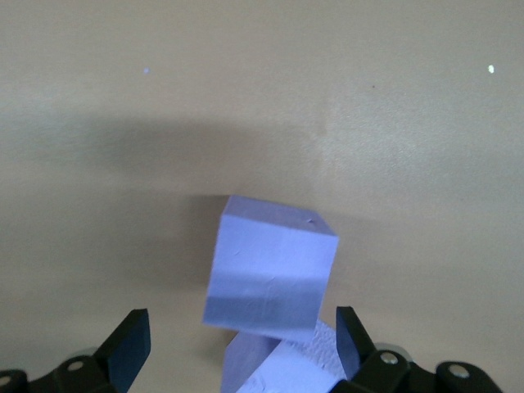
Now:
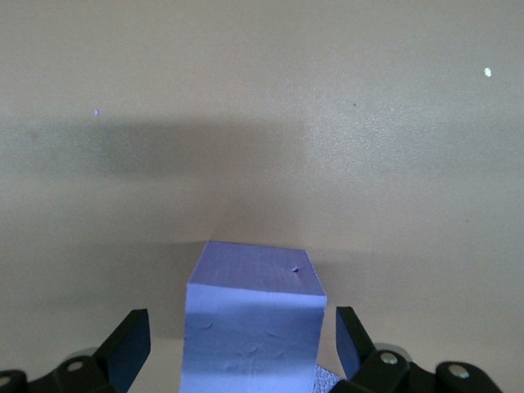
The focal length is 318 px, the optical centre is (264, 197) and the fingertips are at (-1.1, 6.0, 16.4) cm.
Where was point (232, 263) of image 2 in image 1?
[256, 209]
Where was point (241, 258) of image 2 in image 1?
[262, 208]
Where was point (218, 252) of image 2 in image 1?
[242, 202]
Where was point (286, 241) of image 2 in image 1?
[301, 203]
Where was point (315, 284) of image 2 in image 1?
[328, 230]
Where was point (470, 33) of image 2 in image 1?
[479, 33]
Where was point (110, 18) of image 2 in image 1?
out of view
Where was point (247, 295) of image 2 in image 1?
[272, 229]
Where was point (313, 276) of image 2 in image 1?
[326, 226]
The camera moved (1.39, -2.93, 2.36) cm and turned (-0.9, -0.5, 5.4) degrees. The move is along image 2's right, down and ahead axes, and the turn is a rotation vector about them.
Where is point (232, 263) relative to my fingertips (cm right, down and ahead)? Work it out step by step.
In image 1: (256, 209)
Lens distortion: small
Corrected for the turn = (256, 209) rotated by (0.9, 0.5, -5.4) degrees = (260, 205)
Shift in y = 205 - 263 = -58 px
Pixels from centre = 205 - 197 = 8 px
Depth = (focal length × move down - pixels from centre × move ahead) / shift = (318 × (-2.93) - 8 × 2.36) / (-58) = (-931.74 - 18.88) / (-58) = -950.62 / (-58) = 16.4 cm
Right of the camera = (x - centre x) × depth / focal length = (232 - 264) × 16.4 / 318 = -1.7 cm
Down from the camera = (y - centre y) × depth / focal length = (263 - 197) × 16.4 / 318 = 3.4 cm
From the fingertips = (right, down, depth) - fingertips = (-1.7, 3.4, 16.4) - (-1.1, 6.0, 16.4) = (-0.6, -2.6, 0.0) cm
Is that point where the fingertips would close? no
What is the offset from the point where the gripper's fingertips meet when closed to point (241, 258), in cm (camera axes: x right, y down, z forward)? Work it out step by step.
In image 1: (262, 208)
Lens distortion: small
Corrected for the turn = (262, 208) rotated by (0.9, 0.5, -5.4) degrees = (266, 203)
Shift in y = 203 - 258 = -55 px
Pixels from centre = 203 - 197 = 6 px
Depth = (focal length × move down - pixels from centre × move ahead) / shift = (318 × (-2.93) - 6 × 2.36) / (-55) = (-931.74 - 14.16) / (-55) = -945.9 / (-55) = 17.2 cm
Right of the camera = (x - centre x) × depth / focal length = (241 - 264) × 17.2 / 318 = -1.2 cm
Down from the camera = (y - centre y) × depth / focal length = (258 - 197) × 17.2 / 318 = 3.3 cm
From the fingertips = (right, down, depth) - fingertips = (-1.2, 3.3, 17.2) - (-1.1, 6.0, 16.4) = (-0.1, -2.7, 0.8) cm
Is that point where the fingertips would close? no
